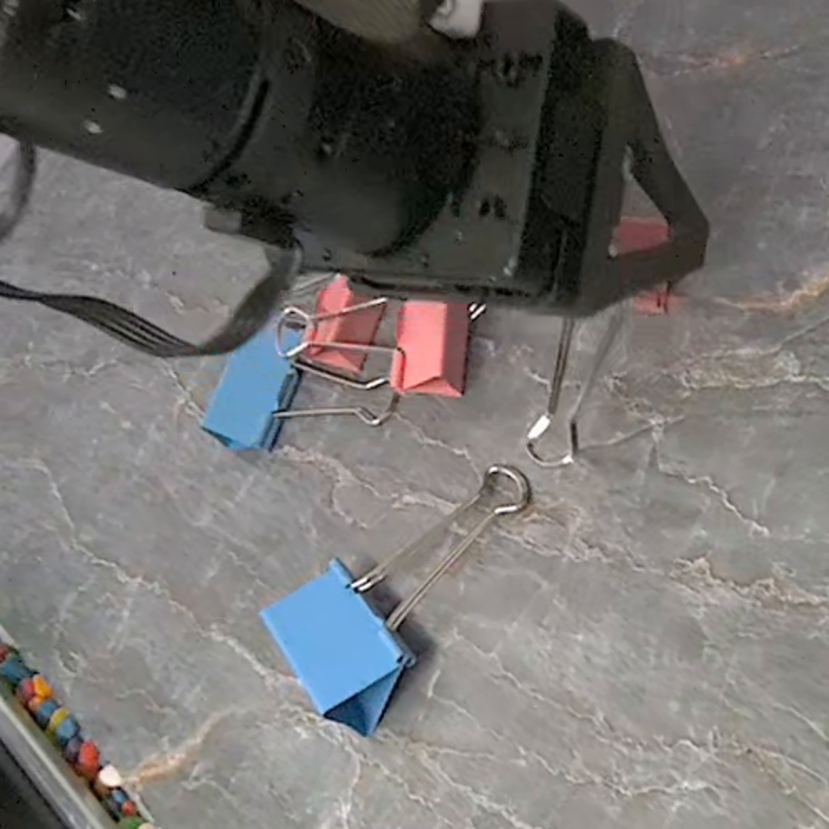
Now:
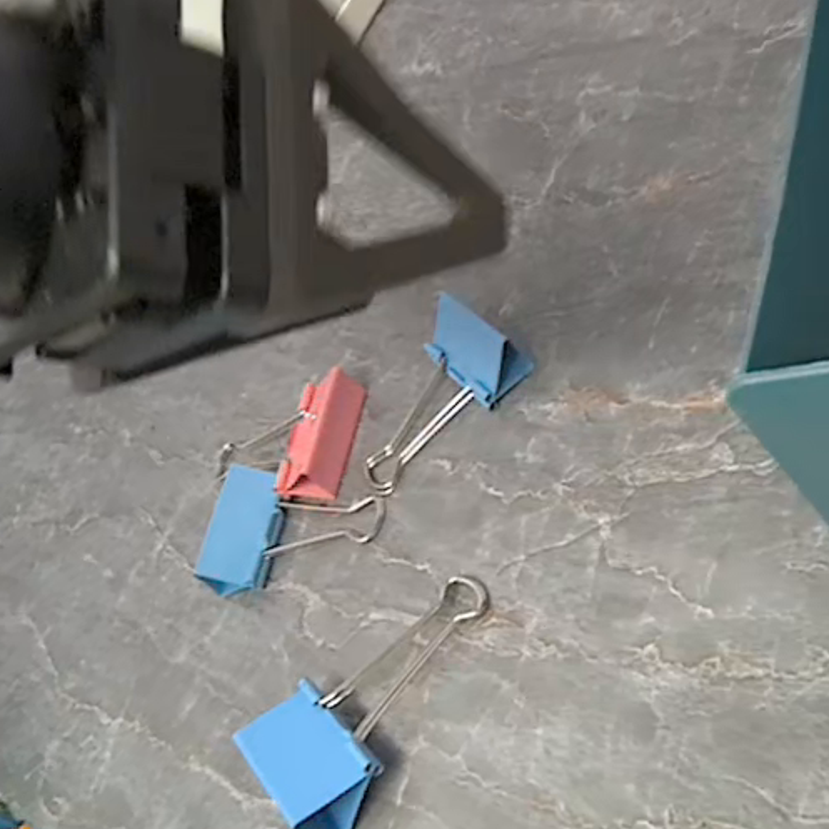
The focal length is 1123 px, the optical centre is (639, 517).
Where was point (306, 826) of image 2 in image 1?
[334, 712]
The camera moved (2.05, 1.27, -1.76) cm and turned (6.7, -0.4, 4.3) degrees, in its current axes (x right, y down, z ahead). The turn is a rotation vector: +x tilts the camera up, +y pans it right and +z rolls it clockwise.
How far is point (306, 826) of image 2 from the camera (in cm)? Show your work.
Same point in image 1: (334, 712)
Lens distortion: small, but non-square pixels can throw off triangulation
Depth ~ 37.7 cm
